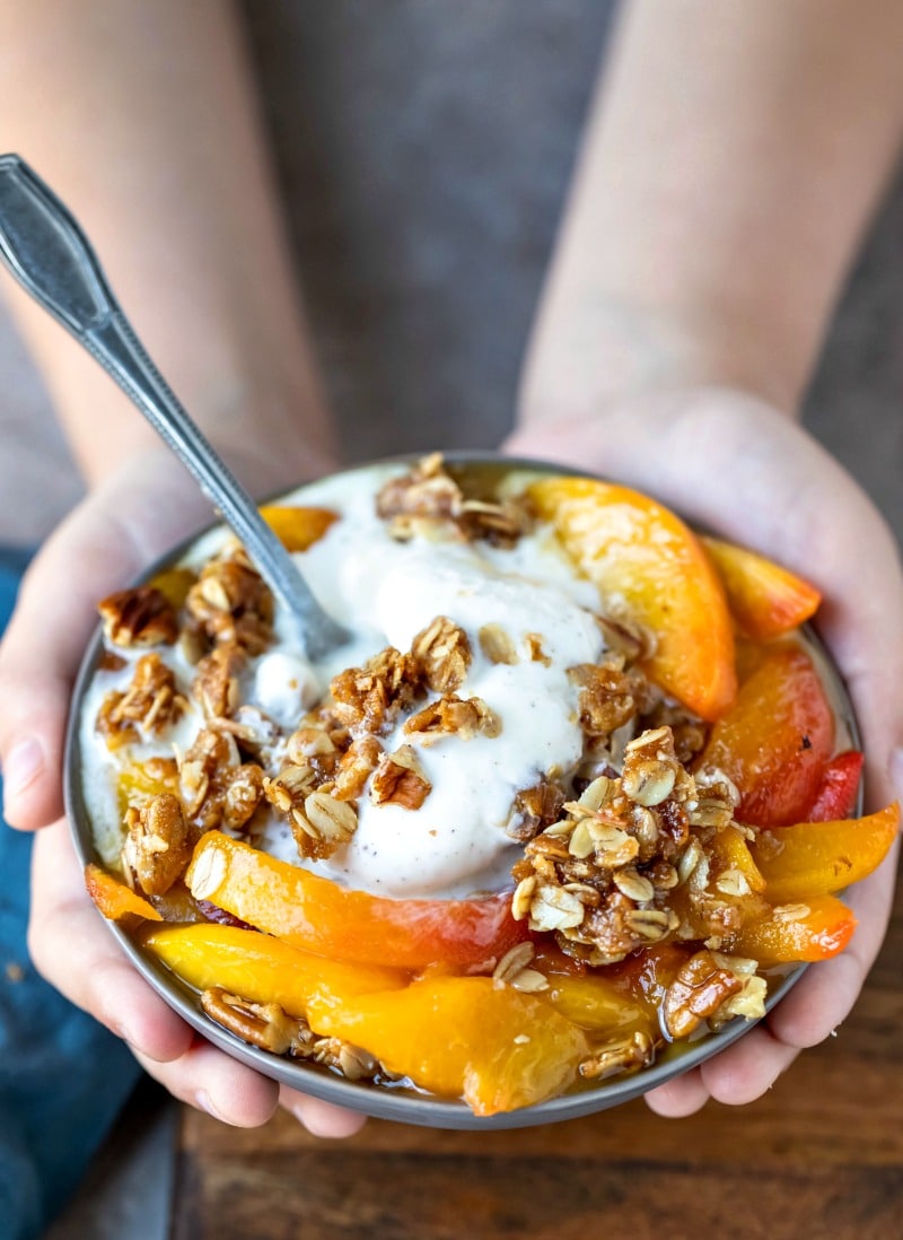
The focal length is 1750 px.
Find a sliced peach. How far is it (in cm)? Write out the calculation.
Pixel: (347, 913)
Edges: (186, 873), (508, 948)
Apparent span = √((508 − 186)² + (948 − 873)²) = 331 px
Real span ≈ 6.2 cm
Depth = focal length × real span ÷ apparent span = 1750 × 6.2 ÷ 331 = 32.8 cm
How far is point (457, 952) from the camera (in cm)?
32.9
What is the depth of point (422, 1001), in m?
0.320
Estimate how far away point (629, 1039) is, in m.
0.325
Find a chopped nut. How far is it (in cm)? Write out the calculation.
Pixel: (156, 844)
Edges: (154, 894), (160, 793)
Apparent span = √((160 − 154)² + (894 − 793)²) = 101 px
Real span ≈ 2.0 cm
Depth = focal length × real span ÷ apparent span = 1750 × 2.0 ÷ 101 = 34.7 cm
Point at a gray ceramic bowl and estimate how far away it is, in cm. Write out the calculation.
Pixel: (368, 1091)
Edges: (84, 862), (734, 1041)
Apparent span = √((734 − 84)² + (1041 − 862)²) = 674 px
Real span ≈ 12.4 cm
Depth = focal length × real span ÷ apparent span = 1750 × 12.4 ÷ 674 = 32.2 cm
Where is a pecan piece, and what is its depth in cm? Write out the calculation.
Pixel: (233, 604)
Edges: (212, 560), (256, 654)
Apparent span = √((256 − 212)² + (654 − 560)²) = 104 px
Real span ≈ 2.2 cm
Depth = focal length × real span ÷ apparent span = 1750 × 2.2 ÷ 104 = 37.0 cm
